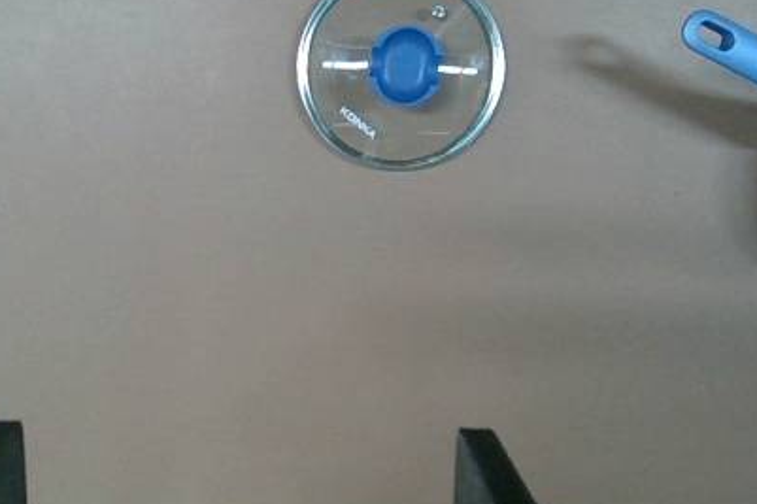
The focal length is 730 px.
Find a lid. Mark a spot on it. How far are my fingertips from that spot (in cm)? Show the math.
Where the fingertips would meet: pixel (241, 469), depth ≈ 16.4 cm
Lid: pixel (401, 51), depth ≈ 56.8 cm
Forward = object depth − fingertip depth = 56.8 − 16.4 = 40.4 cm
Right of the fingertips ≈ 9.9 cm
Down from the fingertips ≈ -17.2 cm
Straight-line distance = √(forward² + right² + down²) = √(40.4² + 9.9² + (-17.2)²) = 45.0 cm
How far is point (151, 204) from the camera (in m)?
0.648
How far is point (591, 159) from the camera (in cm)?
62.7
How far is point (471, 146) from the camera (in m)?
0.630
